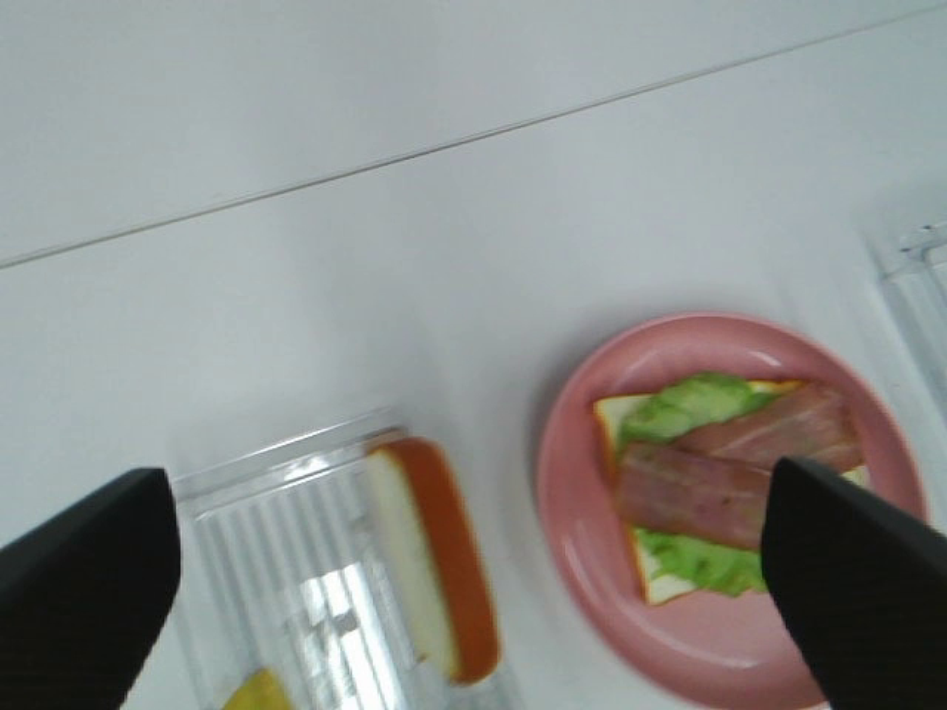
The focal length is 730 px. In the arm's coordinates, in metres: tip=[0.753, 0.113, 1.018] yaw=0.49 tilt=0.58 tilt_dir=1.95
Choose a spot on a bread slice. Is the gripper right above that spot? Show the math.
Bread slice: at (431, 555)
Going straight down, the gripper lands at: (431, 497)
Error right in the image: about 0.000 m
Error up in the image: about -0.021 m
Image right, in the arm's axes = (cos(yaw), sin(yaw)) = (cos(0.49), sin(0.49)) = (0.882, 0.471)
Image up, in the arm's axes = (-sin(yaw), cos(yaw)) = (-0.471, 0.882)
Move = error right * image right + error up * image up = 0.000 * (0.882, 0.471) + (-0.021) * (-0.471, 0.882) = (0.010, -0.019) m
Target = tip + move = (0.753, 0.113) + (0.010, -0.019) = (0.763, 0.094) m
Length of the move = sqrt(0.010^2 + (-0.019)^2) = 0.021 m
Lined up (within 0.02 m)? 0.021 >= 0.02, so no
